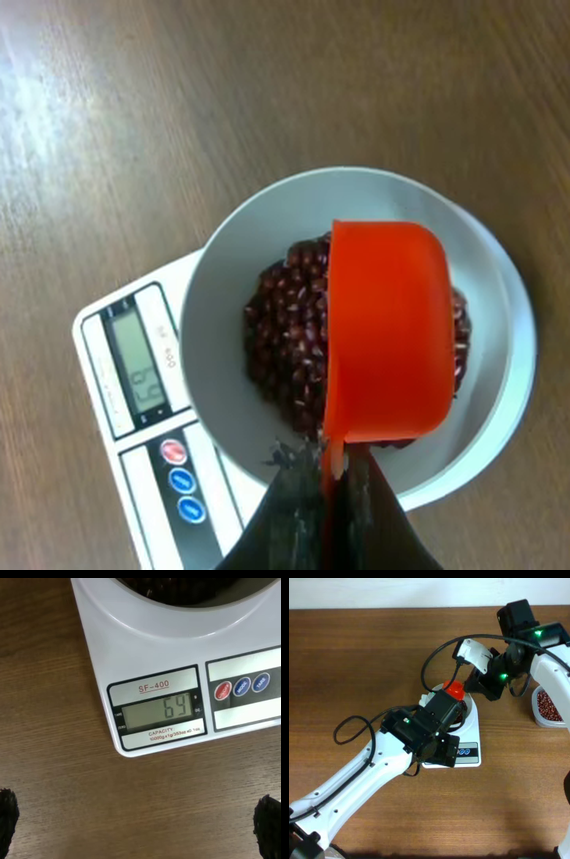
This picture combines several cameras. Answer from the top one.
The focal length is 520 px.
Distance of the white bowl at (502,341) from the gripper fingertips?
around 10.1 cm
